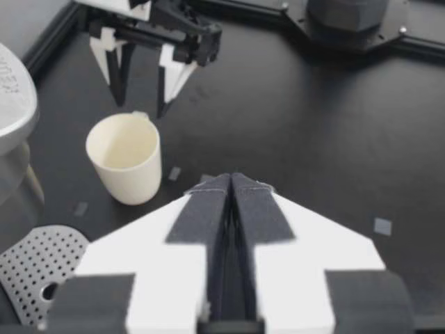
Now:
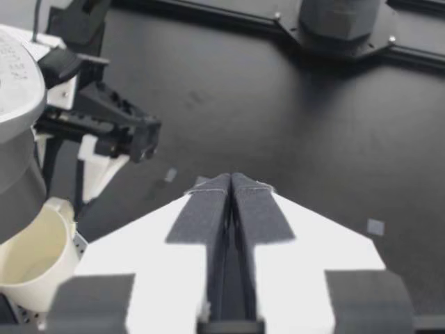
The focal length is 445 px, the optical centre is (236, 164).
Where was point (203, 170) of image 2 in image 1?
[207, 167]
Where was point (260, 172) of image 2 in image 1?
[265, 170]
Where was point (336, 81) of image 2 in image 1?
[345, 74]
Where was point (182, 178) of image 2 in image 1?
[187, 176]
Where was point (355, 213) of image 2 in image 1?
[362, 211]
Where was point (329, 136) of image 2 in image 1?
[337, 132]
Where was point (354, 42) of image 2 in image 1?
[364, 33]
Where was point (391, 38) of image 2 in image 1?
[402, 29]
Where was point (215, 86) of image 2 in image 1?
[221, 80]
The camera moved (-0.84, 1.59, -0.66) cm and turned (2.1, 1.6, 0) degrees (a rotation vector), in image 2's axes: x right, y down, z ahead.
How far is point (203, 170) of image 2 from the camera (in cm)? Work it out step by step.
Match in image 1: (207, 167)
Lens distortion: small
With the camera's turn undone = (207, 167) rotated by (-2.1, -1.6, 0) degrees = (194, 183)
Disparity in y = 183 − 170 = 13 px
Pixels from centre = 183 − 164 = 19 px
Depth = (focal length × move down − pixels from centre × move ahead) ÷ disparity = (445 × 1.59 − 19 × (-0.66)) ÷ 13 = (707.55 − (-12.54)) ÷ 13 = 720.09 ÷ 13 = 55.4 cm
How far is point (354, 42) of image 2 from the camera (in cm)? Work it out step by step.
Match in image 1: (364, 33)
Lens distortion: small
With the camera's turn undone = (364, 33) rotated by (-2.1, -1.6, 0) degrees = (349, 51)
Disparity in y = 51 − 42 = 9 px, too small to triangulate
Depth ≈ 66.4 cm
